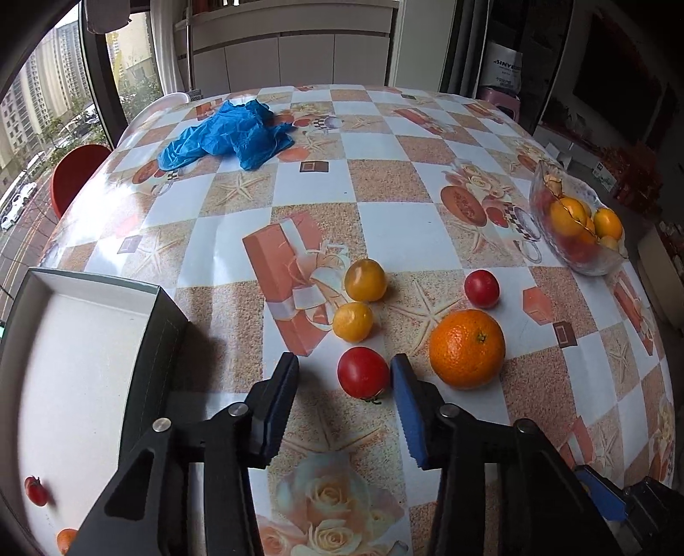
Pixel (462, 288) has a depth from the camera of 0.158 metres.
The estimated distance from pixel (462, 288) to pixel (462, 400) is 0.071 metres.
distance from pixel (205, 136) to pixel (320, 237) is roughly 0.196 metres
